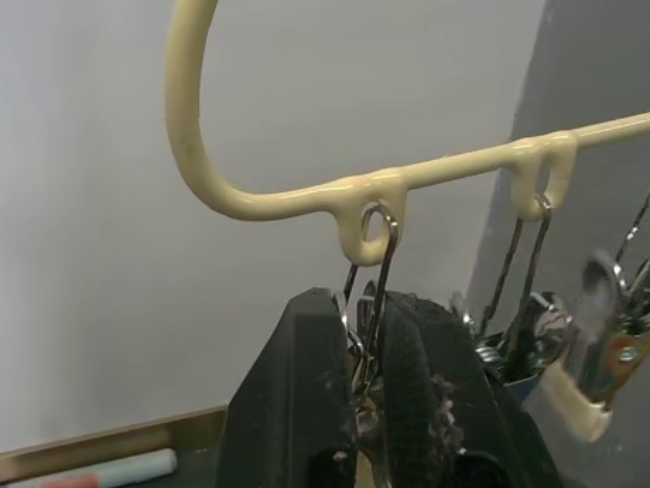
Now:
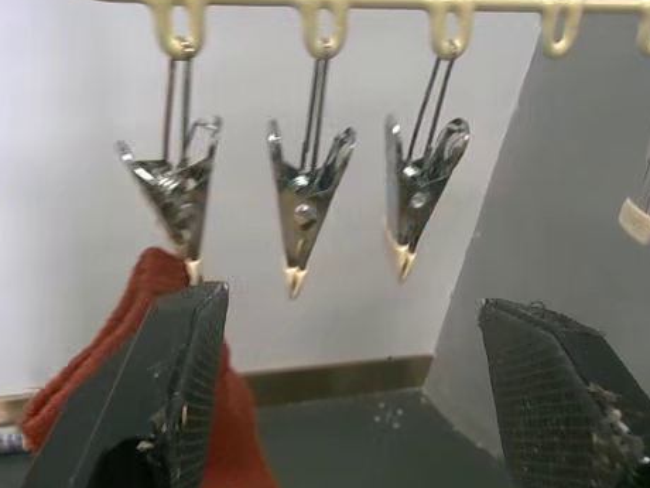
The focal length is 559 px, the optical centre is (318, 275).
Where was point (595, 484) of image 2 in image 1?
on the gripper
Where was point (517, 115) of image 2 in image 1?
[519, 106]
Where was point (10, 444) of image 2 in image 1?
out of view
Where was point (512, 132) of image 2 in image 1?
[514, 124]
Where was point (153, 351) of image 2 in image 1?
on the gripper
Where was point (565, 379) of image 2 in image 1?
on the gripper
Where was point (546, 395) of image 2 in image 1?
on the gripper
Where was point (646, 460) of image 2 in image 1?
on the gripper
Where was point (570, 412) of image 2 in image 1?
on the gripper
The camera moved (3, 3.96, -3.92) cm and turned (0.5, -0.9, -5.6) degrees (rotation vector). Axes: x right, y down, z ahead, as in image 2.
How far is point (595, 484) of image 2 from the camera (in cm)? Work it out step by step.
Same point in image 1: it moves with the camera, so can't triangulate
Depth by eye: about 6.7 cm
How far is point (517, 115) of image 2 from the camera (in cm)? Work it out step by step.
Same point in image 1: (519, 106)
Lens distortion: small
Corrected for the turn = (519, 106) rotated by (-0.5, 0.9, 5.6) degrees = (544, 131)
Parallax in x = 544 - 517 = 27 px
Pixels from centre = 544 - 318 = 226 px
Depth = (focal length * move right - pixels from centre * move ahead) / parallax = (559 * 3 - 226 * (-3.92)) / 27 = (1677 - (-885.92)) / 27 = 2562.92 / 27 = 94.9 cm
